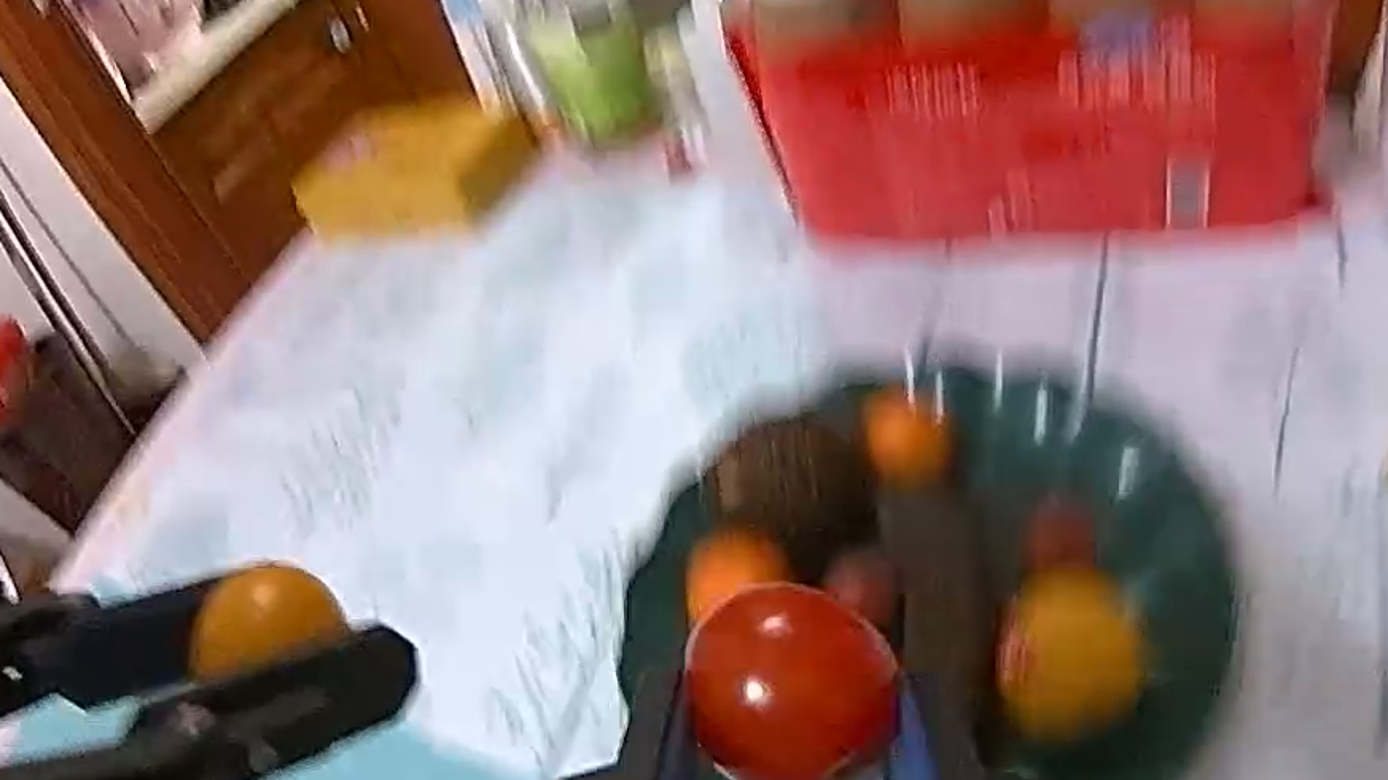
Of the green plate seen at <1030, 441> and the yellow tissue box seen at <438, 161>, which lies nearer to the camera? The green plate.
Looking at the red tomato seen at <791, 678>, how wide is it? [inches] About 1.0 in.
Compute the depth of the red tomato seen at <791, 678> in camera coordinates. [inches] About 4.4 in.
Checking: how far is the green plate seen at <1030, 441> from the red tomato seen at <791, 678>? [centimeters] About 31.7 cm.
